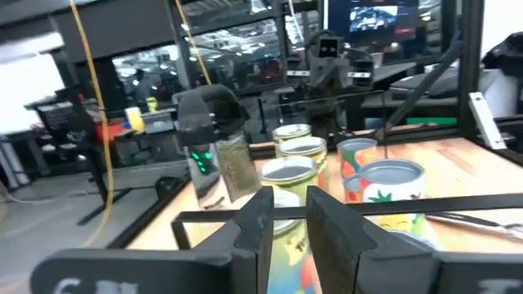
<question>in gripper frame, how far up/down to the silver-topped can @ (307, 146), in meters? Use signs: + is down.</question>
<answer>0.065</answer>
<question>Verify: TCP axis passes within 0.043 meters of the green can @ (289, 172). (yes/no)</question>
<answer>No</answer>
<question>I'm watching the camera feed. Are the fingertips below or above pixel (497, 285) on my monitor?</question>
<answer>Above</answer>
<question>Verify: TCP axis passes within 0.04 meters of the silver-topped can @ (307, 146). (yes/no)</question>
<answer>No</answer>
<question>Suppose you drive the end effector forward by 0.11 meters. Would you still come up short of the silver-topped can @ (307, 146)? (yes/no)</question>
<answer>Yes</answer>
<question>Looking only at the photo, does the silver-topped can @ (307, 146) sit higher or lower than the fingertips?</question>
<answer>Higher</answer>
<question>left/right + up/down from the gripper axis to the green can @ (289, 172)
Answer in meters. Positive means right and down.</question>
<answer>[0.018, 0.068]</answer>
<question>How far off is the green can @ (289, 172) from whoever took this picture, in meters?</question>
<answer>0.292</answer>
